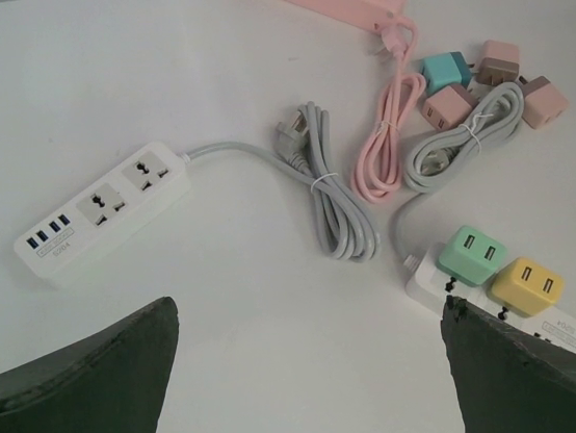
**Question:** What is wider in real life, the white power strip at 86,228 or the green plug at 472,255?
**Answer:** the white power strip

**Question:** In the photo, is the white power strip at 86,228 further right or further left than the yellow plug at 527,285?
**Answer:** left

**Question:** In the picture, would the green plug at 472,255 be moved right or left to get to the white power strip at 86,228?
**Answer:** left

